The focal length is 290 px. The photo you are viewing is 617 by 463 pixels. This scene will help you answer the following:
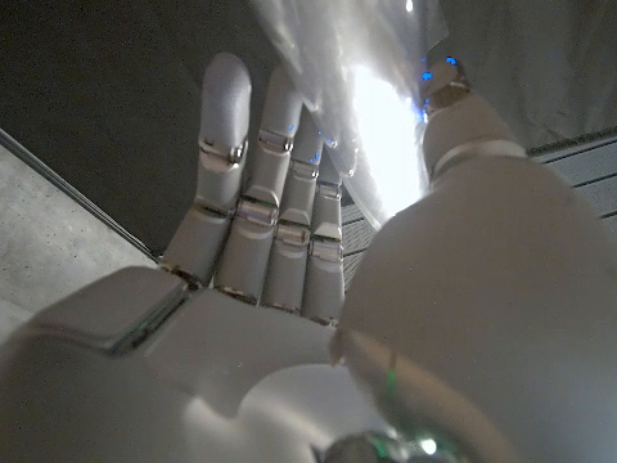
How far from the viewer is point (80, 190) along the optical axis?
68.6 cm

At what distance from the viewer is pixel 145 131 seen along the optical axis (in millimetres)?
590

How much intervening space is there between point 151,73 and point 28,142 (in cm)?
31.2

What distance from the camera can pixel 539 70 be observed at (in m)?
0.57

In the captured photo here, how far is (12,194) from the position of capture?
0.66 metres

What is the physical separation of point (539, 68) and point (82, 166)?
3.171ft

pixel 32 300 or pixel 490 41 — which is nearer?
pixel 490 41

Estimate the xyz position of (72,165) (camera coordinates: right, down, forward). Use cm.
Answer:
(-52.0, -13.4, 63.1)

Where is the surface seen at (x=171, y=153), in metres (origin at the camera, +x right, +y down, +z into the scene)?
(-0.303, -0.158, 0.635)

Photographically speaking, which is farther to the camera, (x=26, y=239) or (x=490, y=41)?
(x=26, y=239)

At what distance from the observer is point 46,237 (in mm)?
715

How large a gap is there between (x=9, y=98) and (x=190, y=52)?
0.34 meters

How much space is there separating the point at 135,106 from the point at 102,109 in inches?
2.52

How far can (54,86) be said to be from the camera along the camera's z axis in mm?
513

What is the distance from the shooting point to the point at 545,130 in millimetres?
674

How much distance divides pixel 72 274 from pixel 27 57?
49.6cm

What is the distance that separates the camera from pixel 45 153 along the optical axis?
0.61m

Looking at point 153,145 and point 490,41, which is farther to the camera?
point 153,145

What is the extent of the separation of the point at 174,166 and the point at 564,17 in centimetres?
79.5

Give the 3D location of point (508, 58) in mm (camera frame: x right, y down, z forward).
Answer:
(379, -303, 555)

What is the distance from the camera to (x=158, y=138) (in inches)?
23.78
